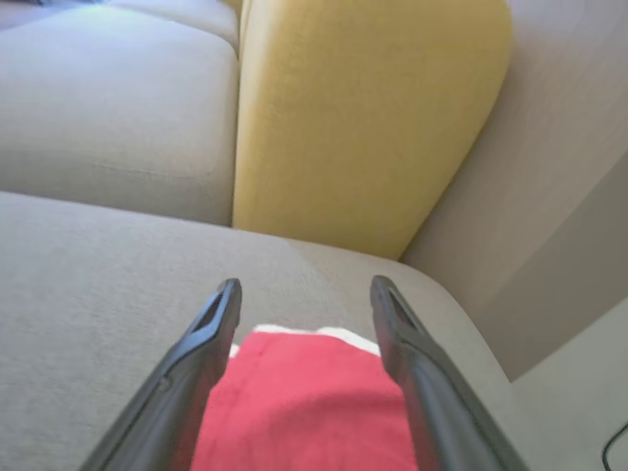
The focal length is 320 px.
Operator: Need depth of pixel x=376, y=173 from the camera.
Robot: Its depth is about 46.4 centimeters.
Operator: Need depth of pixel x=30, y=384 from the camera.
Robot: Its depth is about 16.9 centimeters.
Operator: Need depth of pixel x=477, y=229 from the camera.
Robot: Its depth is about 45.6 centimeters.
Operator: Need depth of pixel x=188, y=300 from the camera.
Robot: Its depth is about 25.5 centimeters.
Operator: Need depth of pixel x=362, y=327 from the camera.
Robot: Its depth is about 29.7 centimeters.
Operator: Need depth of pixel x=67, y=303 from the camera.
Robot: Its depth is about 21.8 centimeters.
